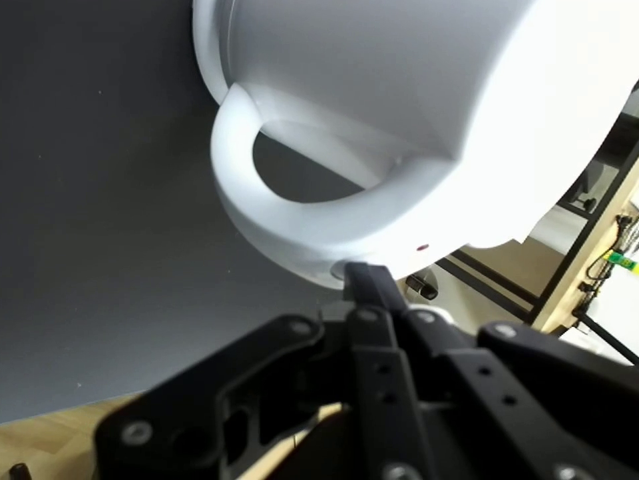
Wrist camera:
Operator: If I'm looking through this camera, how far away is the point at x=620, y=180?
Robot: approx. 56.6 in
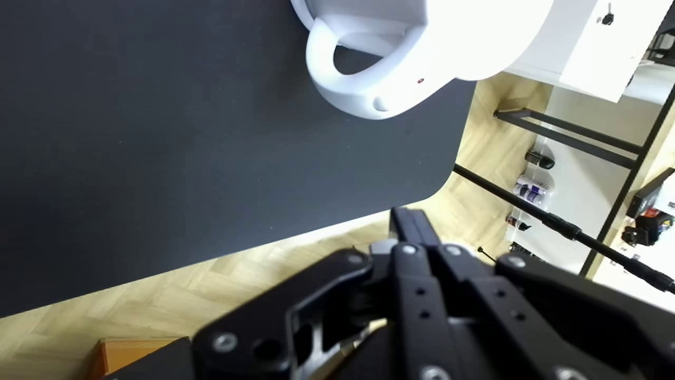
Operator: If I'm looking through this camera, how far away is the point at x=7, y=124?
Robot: approx. 11.1 in
